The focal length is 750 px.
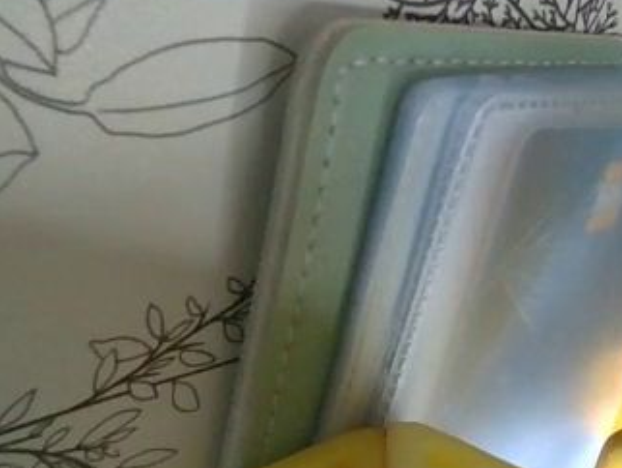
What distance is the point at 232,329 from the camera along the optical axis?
3.23 inches

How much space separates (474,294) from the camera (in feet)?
0.30

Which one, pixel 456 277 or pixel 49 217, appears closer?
pixel 49 217

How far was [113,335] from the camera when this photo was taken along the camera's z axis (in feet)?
0.24

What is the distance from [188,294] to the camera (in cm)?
7.6

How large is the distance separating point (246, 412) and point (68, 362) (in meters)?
0.02

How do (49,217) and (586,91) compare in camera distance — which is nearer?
(49,217)

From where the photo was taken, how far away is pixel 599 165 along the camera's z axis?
0.10 metres

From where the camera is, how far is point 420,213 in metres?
0.08

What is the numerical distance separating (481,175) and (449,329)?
2.0cm

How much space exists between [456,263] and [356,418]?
2.2 centimetres

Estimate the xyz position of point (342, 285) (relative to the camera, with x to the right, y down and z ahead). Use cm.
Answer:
(0.4, 0.5, 8.1)

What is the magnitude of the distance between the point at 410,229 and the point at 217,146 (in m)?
0.02

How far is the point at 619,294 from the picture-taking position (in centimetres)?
11.4

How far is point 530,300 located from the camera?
3.87 inches

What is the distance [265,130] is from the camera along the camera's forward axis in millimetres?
73

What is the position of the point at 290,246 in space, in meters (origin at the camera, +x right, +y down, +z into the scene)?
(-0.002, 0.001, 0.076)

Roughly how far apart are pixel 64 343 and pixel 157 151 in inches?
0.75

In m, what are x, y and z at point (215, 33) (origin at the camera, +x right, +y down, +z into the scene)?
(-0.008, -0.017, 0.065)

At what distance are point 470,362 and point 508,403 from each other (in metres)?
0.01
